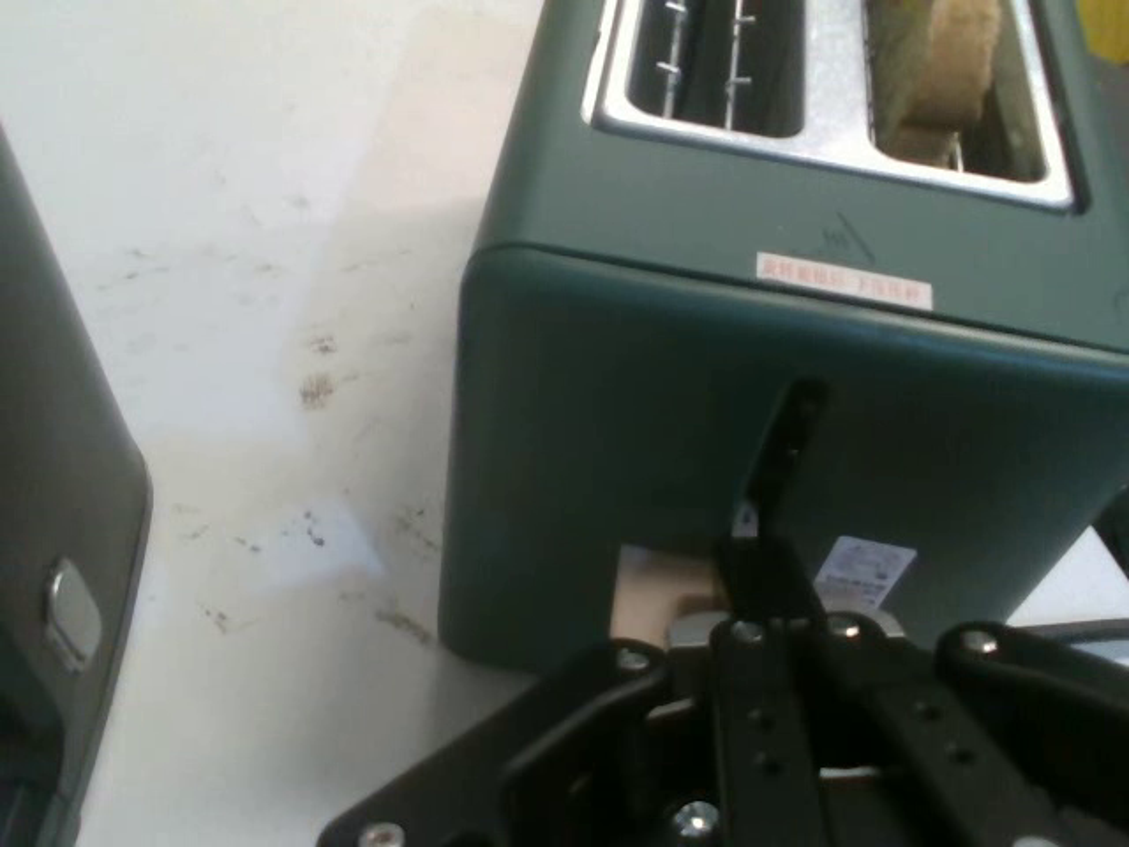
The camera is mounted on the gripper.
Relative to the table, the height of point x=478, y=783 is seventeen centimetres.
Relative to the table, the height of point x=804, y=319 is fifteen centimetres.
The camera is twenty-eight centimetres above the table.
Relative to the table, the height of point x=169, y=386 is zero centimetres.
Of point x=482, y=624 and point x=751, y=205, point x=482, y=624 is lower.
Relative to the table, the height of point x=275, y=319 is zero centimetres.
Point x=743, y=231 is sixteen centimetres above the table.
